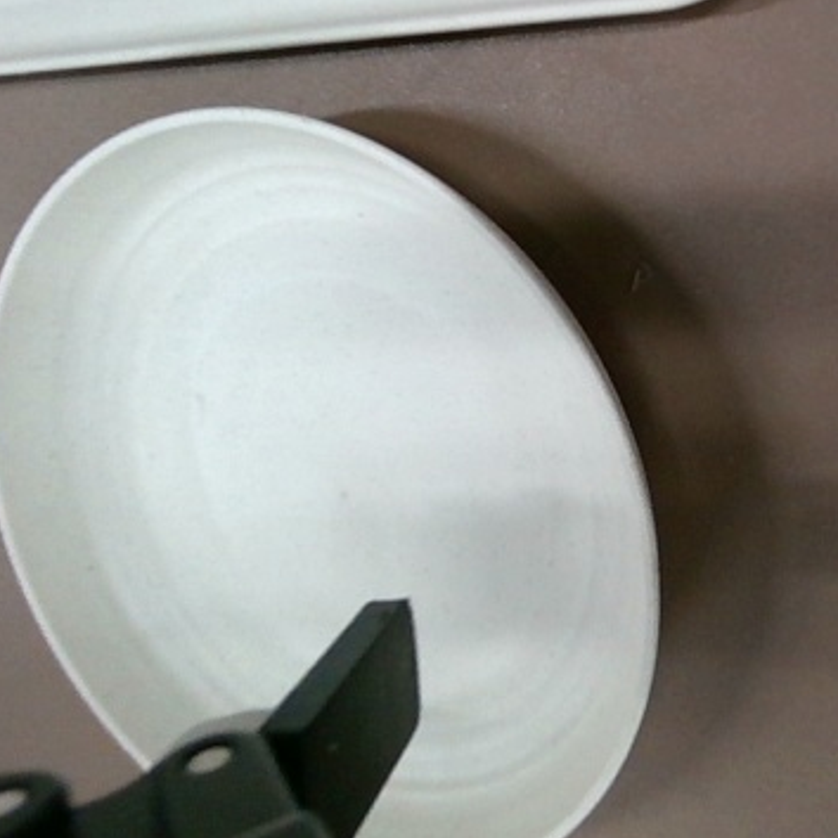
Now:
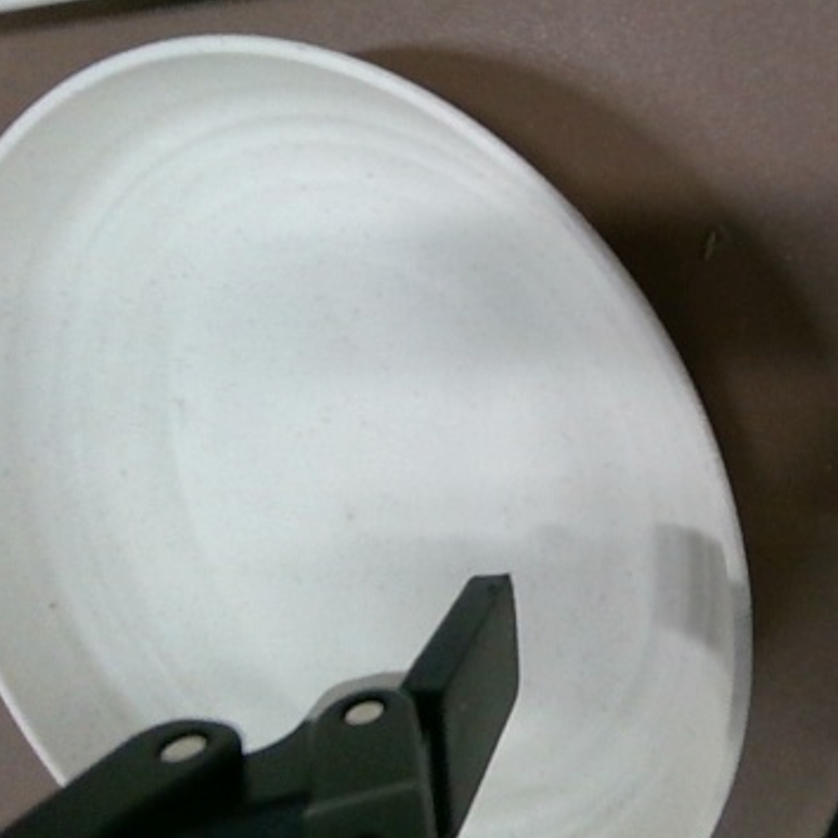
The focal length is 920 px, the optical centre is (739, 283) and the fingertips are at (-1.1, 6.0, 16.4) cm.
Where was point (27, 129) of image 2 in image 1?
[76, 176]
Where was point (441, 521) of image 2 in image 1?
[418, 495]
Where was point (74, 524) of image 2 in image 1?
[111, 498]
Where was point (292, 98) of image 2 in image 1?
[294, 152]
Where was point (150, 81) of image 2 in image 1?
[176, 138]
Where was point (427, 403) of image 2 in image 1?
[405, 399]
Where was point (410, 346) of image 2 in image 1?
[392, 353]
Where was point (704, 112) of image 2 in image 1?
[632, 170]
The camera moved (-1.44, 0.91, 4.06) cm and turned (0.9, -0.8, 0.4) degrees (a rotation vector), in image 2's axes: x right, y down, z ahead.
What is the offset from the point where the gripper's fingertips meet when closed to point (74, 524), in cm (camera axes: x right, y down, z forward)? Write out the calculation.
Same point in image 1: (111, 498)
Lens distortion: small
Without the rotation = (111, 498) rotated by (-0.9, 0.8, -0.4) degrees = (129, 516)
Disparity in x = 129 - 74 = 55 px
Pixels from centre = 129 - 739 = -610 px
Depth = (focal length * move right - pixels from centre * move ahead) / disparity = (920 * (-1.44) - (-610) * 4.06) / 55 = (-1324.8 - (-2476.6)) / 55 = 1151.8 / 55 = 20.9 cm
Right of the camera ~ -15.4 cm
Down from the camera ~ 5.5 cm
Offset = (right, down, depth) - fingertips = (-15.4, 5.5, 20.9) - (-1.1, 6.0, 16.4) = (-14.3, -0.5, 4.5) cm
Between the fingers? no
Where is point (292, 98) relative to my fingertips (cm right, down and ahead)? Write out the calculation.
Same point in image 1: (294, 152)
Lens distortion: small
Without the rotation = (294, 152) rotated by (-0.9, 0.8, -0.4) degrees = (310, 171)
Disparity in y = 171 - 98 = 73 px
Pixels from centre = 171 - 283 = -112 px
Depth = (focal length * move down - pixels from centre * move ahead) / disparity = (920 * 0.91 - (-112) * 4.06) / 73 = (837.2 - (-454.72)) / 73 = 1291.92 / 73 = 17.7 cm
Right of the camera = (x - centre x) * depth / focal length = (292 - 739) * 17.7 / 920 = -8.6 cm
Down from the camera = (y - centre y) * depth / focal length = (98 - 283) * 17.7 / 920 = -3.6 cm
Offset = (right, down, depth) - fingertips = (-8.6, -3.6, 17.7) - (-1.1, 6.0, 16.4) = (-7.5, -9.6, 1.3) cm
Between the fingers? no
